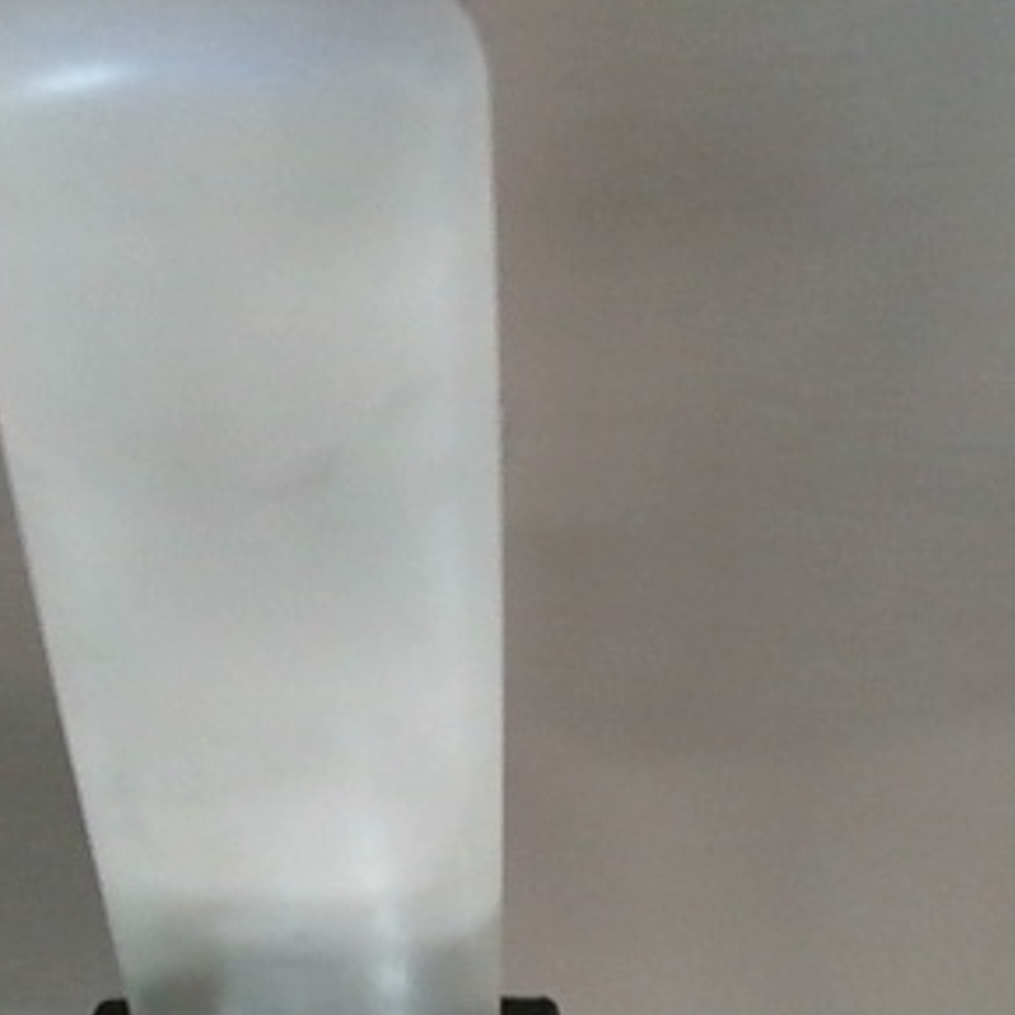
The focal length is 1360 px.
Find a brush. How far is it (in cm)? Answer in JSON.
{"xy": [215, 113], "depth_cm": 10.0}
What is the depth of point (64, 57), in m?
0.099
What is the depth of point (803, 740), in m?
0.248
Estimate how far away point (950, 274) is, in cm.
20.6
